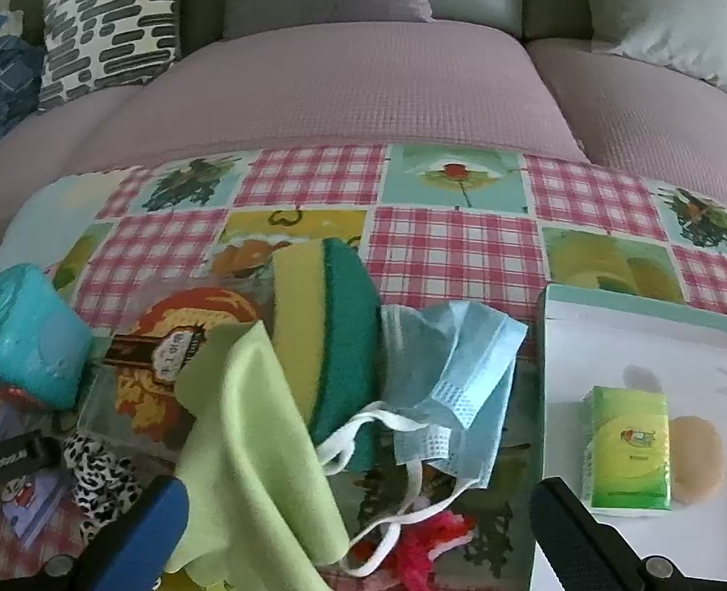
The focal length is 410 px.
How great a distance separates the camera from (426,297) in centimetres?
25.7

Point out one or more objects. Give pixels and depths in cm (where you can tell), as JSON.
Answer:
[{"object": "blue face mask", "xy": [449, 368], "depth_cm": 17.3}, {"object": "beige puff", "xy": [697, 455], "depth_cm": 15.3}, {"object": "yellow-green sponge", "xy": [328, 315], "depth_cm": 16.1}, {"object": "green cloth", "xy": [261, 476], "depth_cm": 12.8}, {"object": "clear printed package", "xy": [161, 368]}, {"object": "green tissue pack", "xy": [630, 449], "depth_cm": 15.7}]

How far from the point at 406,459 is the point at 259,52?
0.696 metres

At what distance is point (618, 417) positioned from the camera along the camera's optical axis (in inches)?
6.66

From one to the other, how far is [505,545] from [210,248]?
28.2 centimetres

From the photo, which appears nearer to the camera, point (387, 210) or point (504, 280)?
point (504, 280)

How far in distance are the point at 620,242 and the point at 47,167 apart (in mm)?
838

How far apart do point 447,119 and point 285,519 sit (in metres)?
0.406

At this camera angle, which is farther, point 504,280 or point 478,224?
point 478,224

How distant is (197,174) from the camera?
372 mm

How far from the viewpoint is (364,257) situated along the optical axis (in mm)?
283

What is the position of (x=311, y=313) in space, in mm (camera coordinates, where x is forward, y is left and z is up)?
(163, 20, -7)

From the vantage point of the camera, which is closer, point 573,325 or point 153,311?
point 153,311

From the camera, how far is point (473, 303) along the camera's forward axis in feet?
0.690

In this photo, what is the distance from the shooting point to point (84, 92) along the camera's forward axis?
717 mm

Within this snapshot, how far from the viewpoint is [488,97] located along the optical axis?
44.5 centimetres

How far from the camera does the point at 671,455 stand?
0.520ft

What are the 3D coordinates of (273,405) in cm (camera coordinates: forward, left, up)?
(13.2, 3.0, -3.6)
